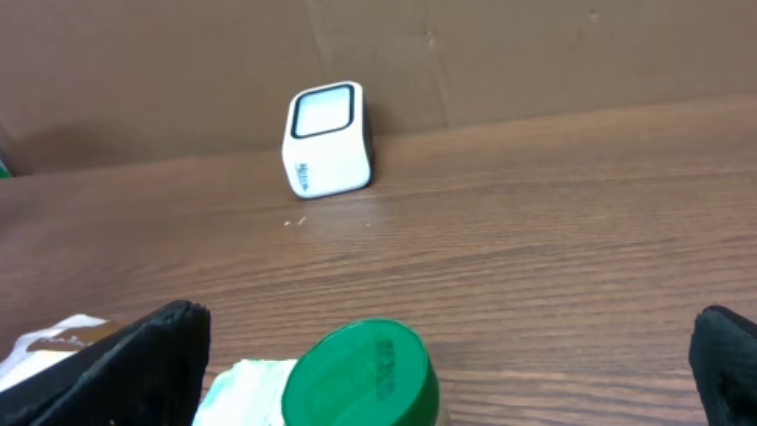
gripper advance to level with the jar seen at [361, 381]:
8.2 cm
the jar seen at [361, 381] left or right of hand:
left
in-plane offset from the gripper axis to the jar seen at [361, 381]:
left: 4.0 cm, down: 11.2 cm
